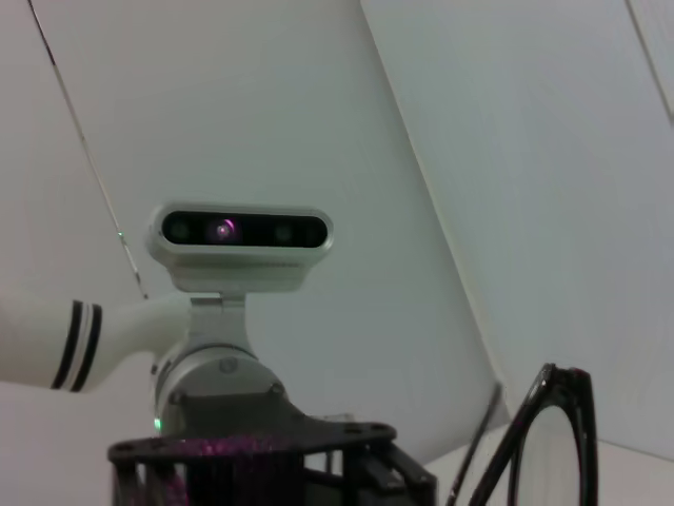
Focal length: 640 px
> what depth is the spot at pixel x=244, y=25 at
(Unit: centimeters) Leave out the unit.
76.8
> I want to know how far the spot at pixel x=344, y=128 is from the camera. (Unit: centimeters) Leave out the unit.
80.2
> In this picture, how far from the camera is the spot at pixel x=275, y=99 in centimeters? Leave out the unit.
77.6
